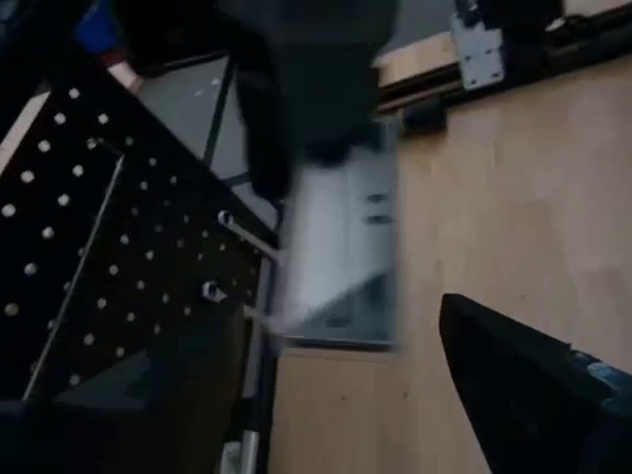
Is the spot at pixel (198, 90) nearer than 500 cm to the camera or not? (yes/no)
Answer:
Yes.
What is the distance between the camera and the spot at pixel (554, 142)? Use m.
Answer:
Seen from the camera, the spot at pixel (554, 142) lies at a depth of 0.536 m.
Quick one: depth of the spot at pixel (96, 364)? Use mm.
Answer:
The spot at pixel (96, 364) appears at a camera distance of 340 mm.
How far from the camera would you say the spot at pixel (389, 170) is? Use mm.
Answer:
The camera is separated from the spot at pixel (389, 170) by 105 mm.
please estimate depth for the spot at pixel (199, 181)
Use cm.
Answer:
The spot at pixel (199, 181) appears at a camera distance of 50.0 cm.
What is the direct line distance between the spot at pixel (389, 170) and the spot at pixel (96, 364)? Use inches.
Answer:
A string stretched from the spot at pixel (389, 170) to the spot at pixel (96, 364) would measure 12.9 in.
